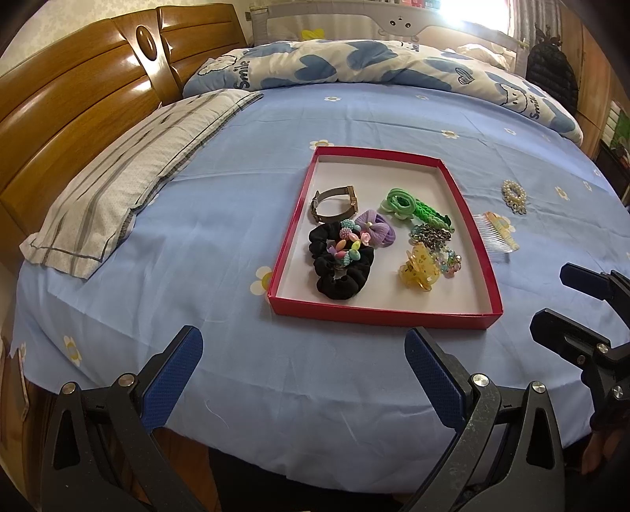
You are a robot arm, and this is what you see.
> Which of the surface at (146, 136) or the surface at (256, 236) is the shorter distance from the camera?
the surface at (256, 236)
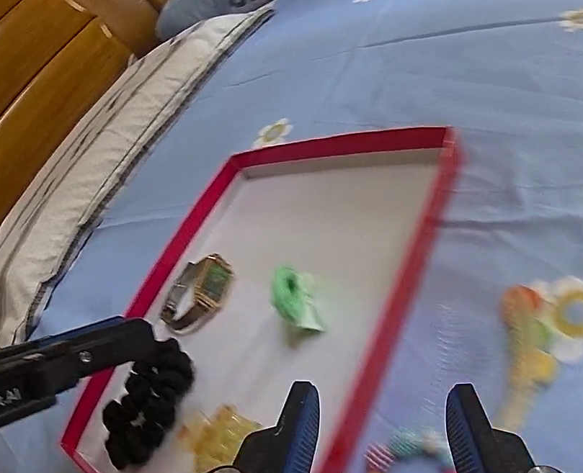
> Which of the surface at (81, 237) or the surface at (204, 402) is the shorter distance from the camera?
the surface at (204, 402)
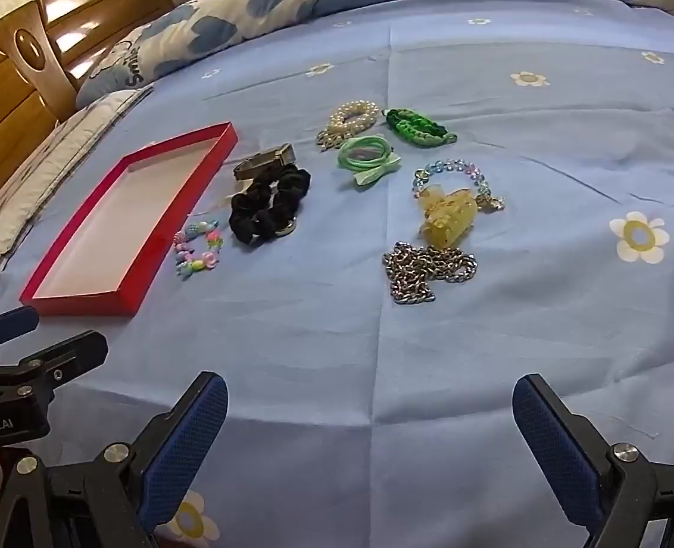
> Which of the surface at (191, 467) or the surface at (233, 87) is the shorter distance from the camera?
the surface at (191, 467)
